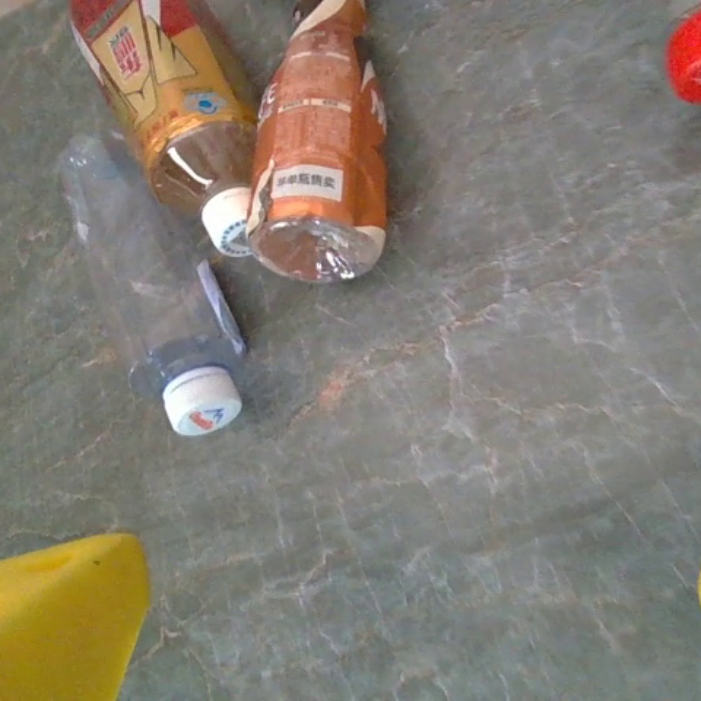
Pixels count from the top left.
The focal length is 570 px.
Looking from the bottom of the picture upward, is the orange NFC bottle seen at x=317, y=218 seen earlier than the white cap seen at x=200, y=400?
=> no
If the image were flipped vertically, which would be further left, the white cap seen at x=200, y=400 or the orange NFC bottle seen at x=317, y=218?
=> the white cap
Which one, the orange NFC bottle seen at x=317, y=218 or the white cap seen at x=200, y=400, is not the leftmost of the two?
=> the orange NFC bottle
